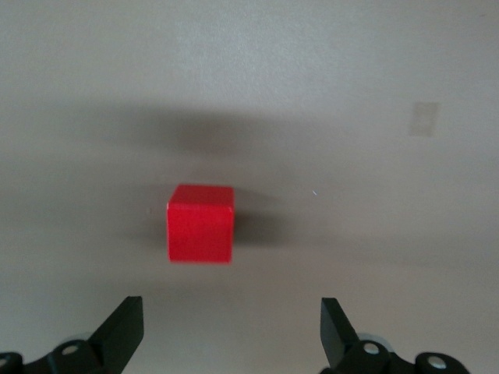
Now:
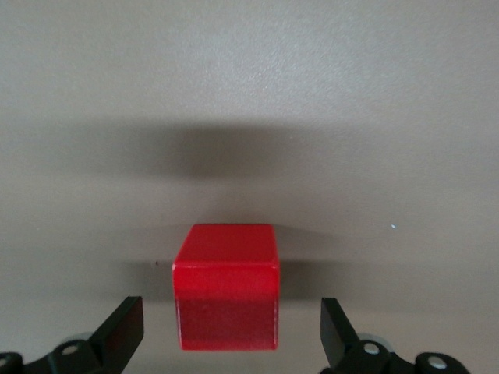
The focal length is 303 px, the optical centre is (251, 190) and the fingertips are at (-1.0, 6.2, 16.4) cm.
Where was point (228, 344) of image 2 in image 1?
[200, 258]
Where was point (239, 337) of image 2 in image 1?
[207, 254]
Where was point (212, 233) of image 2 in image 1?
[192, 189]
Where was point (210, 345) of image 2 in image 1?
[188, 259]
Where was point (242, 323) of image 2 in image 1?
[210, 245]
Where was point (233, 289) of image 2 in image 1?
[205, 224]
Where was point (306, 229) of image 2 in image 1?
[256, 191]
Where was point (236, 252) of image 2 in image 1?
[208, 200]
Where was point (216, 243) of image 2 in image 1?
[194, 195]
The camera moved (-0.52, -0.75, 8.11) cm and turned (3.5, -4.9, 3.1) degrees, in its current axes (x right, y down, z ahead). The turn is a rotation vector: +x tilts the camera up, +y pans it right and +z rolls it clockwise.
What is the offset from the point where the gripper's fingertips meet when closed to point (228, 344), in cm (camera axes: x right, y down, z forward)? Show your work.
Same point in image 1: (200, 258)
Lens distortion: small
With the camera's turn undone = (200, 258) rotated by (-3.5, 4.9, -3.1) degrees = (230, 279)
Parallax in y = 279 − 344 = -65 px
Pixels from centre = 279 − 190 = 89 px
Depth = (focal length × move down − pixels from centre × move ahead) ÷ parallax = (303 × (-0.75) − 89 × 8.11) ÷ (-65) = (-227.25 − 721.79) ÷ (-65) = -949.04 ÷ (-65) = 14.6 cm
Right of the camera = (x − centre x) × depth ÷ focal length = (228 − 251) × 14.6 ÷ 303 = -1.1 cm
Down from the camera = (y − centre y) × depth ÷ focal length = (344 − 190) × 14.6 ÷ 303 = 7.4 cm
Offset = (right, down, depth) − fingertips = (-1.1, 7.4, 14.6) − (-1.0, 6.2, 16.4) = (-0.1, 1.2, -1.8) cm
Between the fingers? maybe
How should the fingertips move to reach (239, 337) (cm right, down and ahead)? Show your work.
Same point in image 1: (207, 254)
Lens distortion: small
With the camera's turn undone = (207, 254) rotated by (-3.5, 4.9, -3.1) degrees = (237, 275)
Parallax in y = 275 − 337 = -62 px
Pixels from centre = 275 − 190 = 85 px
Depth = (focal length × move down − pixels from centre × move ahead) ÷ parallax = (303 × (-0.75) − 85 × 8.11) ÷ (-62) = (-227.25 − 689.35) ÷ (-62) = -916.6 ÷ (-62) = 14.8 cm
Right of the camera = (x − centre x) × depth ÷ focal length = (239 − 251) × 14.8 ÷ 303 = -0.6 cm
Down from the camera = (y − centre y) × depth ÷ focal length = (337 − 190) × 14.8 ÷ 303 = 7.2 cm
Offset = (right, down, depth) − fingertips = (-0.6, 7.2, 14.8) − (-1.0, 6.2, 16.4) = (0.4, 1.0, -1.6) cm
Between the fingers? yes
